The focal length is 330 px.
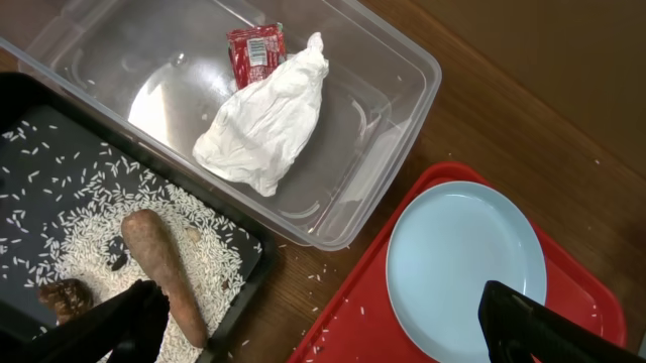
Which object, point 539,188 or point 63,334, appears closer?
point 63,334

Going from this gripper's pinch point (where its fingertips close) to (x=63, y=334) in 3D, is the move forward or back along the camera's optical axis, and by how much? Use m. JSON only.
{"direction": "back", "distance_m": 0.032}

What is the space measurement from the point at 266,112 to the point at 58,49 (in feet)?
0.684

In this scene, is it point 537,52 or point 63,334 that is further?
point 537,52

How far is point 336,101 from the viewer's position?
357 mm

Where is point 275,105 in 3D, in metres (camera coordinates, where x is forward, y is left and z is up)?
(0.298, 0.044, 0.071)

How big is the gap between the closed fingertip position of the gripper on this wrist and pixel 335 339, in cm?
24.3

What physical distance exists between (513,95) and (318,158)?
276mm

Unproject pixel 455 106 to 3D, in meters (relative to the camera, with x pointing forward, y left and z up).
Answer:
(0.396, -0.160, 0.093)

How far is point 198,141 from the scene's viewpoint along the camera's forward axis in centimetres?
30.6

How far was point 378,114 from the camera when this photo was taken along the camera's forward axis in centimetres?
36.2

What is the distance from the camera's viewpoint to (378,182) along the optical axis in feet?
0.806

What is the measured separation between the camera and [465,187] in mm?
355

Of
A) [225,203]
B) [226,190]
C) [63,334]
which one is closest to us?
[63,334]

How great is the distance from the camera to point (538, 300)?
34.4 centimetres

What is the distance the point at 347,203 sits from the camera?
299 mm

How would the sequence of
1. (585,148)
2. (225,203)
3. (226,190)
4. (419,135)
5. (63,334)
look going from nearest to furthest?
1. (63,334)
2. (226,190)
3. (225,203)
4. (419,135)
5. (585,148)

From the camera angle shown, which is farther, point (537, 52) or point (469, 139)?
point (537, 52)

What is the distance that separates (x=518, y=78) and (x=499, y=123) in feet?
0.253

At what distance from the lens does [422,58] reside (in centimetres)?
27.0

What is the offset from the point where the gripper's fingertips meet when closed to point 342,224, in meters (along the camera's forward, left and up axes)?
(0.173, -0.017, 0.000)

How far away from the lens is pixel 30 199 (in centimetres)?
27.8

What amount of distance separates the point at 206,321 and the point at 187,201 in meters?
0.109

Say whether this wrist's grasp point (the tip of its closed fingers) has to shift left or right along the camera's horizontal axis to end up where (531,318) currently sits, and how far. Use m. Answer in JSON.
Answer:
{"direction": "right", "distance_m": 0.047}

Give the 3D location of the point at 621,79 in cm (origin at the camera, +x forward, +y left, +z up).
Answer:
(46.6, -42.8, 14.9)

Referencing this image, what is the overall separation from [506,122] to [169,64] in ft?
1.296

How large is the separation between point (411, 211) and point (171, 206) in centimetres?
23.7
